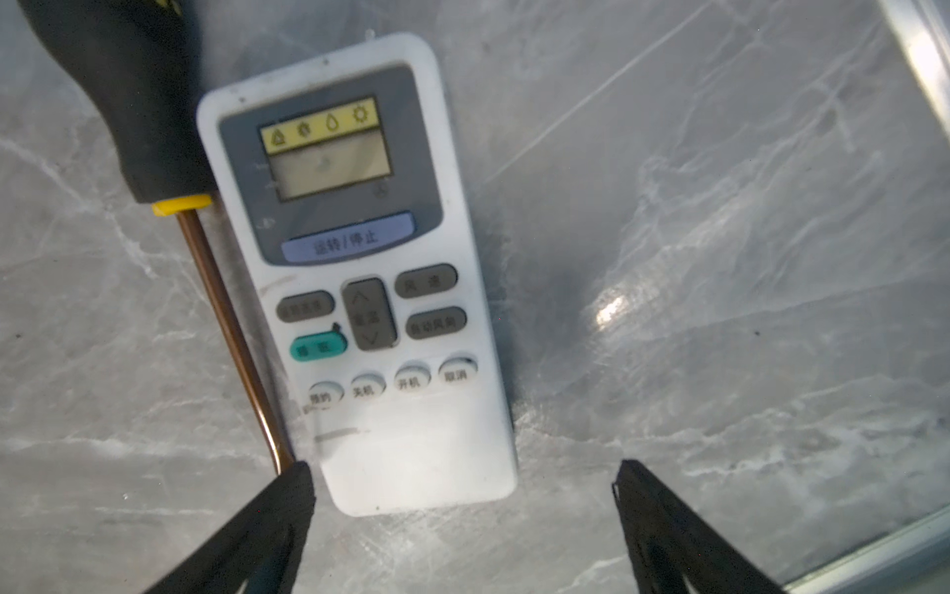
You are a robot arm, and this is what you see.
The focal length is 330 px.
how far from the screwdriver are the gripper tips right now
12.8 centimeters, roughly.

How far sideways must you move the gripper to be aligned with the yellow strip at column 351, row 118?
Around 2.6 centimeters to the left.

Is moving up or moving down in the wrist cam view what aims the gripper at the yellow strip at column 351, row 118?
Direction: up.

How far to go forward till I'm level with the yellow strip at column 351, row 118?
2.8 centimeters along the approach axis.

